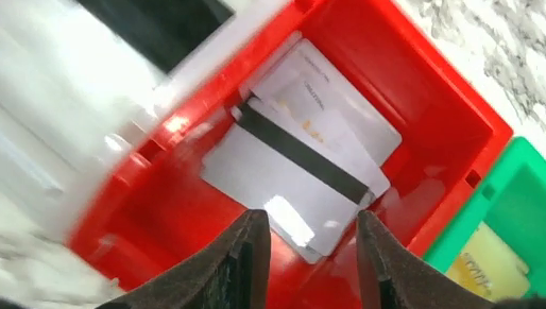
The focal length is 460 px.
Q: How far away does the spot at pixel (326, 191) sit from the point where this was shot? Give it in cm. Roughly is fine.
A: 27cm
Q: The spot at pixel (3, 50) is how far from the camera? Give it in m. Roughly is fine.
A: 0.25m
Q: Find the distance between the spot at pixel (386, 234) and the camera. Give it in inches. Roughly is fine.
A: 5in
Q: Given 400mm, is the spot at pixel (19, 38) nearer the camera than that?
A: yes
